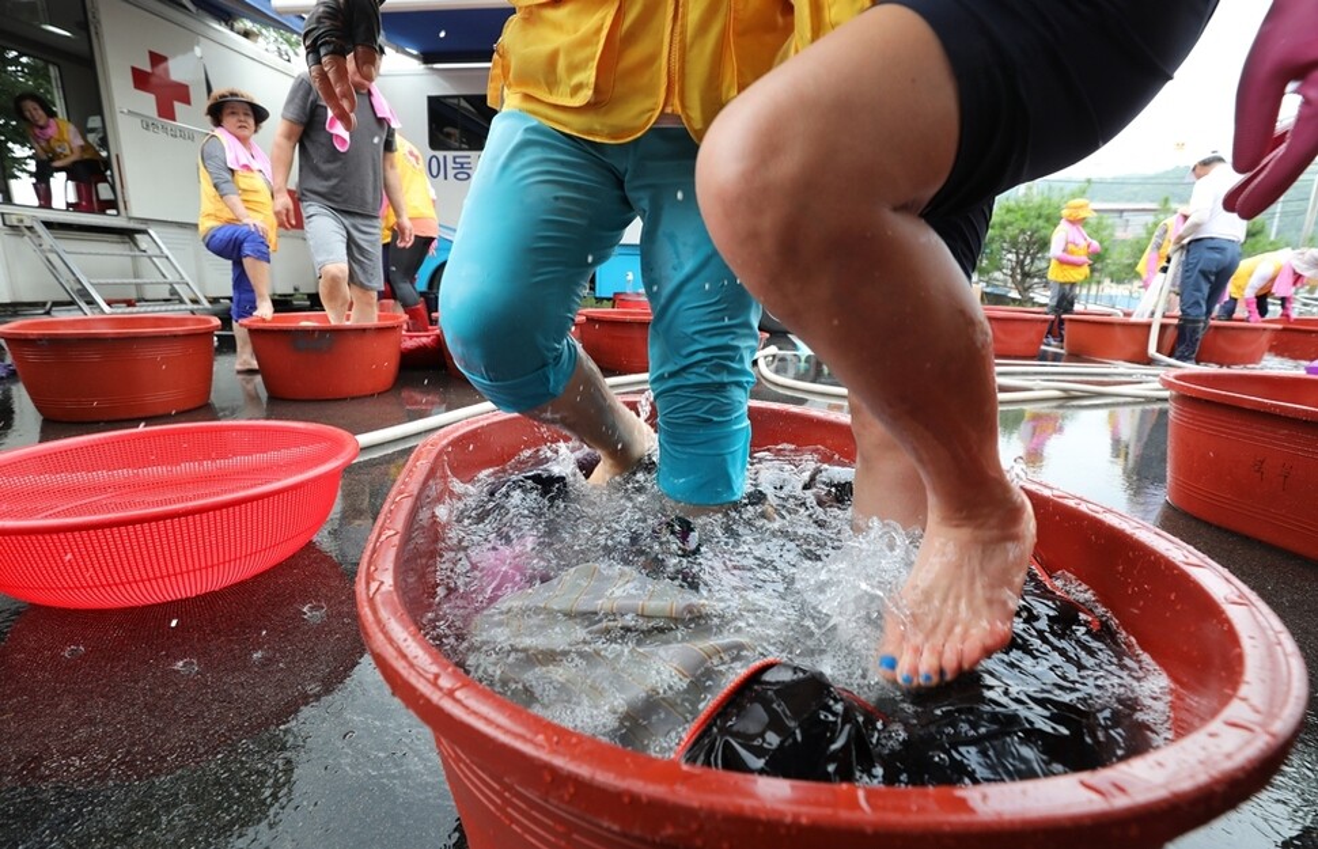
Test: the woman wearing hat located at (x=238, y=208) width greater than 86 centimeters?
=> nope
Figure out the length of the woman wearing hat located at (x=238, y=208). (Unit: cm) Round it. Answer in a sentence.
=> The true length of the woman wearing hat located at (x=238, y=208), not its pixel size, is 141 centimeters.
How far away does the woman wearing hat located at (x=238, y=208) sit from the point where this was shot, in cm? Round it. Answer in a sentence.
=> From where the picture was taken, the woman wearing hat located at (x=238, y=208) is about 396 centimeters away.
